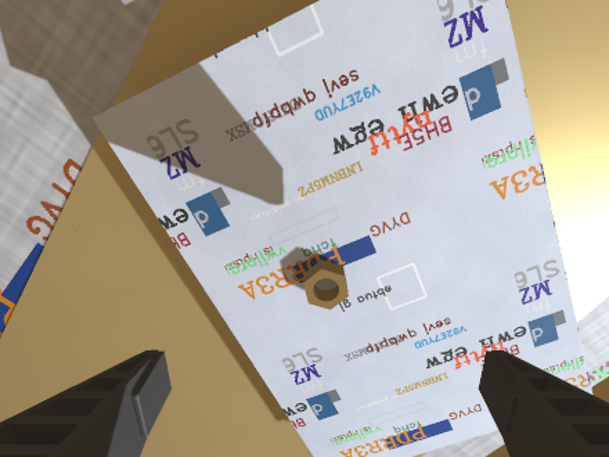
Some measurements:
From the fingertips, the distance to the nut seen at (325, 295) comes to 5 centimeters.
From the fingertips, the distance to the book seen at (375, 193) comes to 7 centimeters.
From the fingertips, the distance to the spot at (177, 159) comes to 9 centimeters.
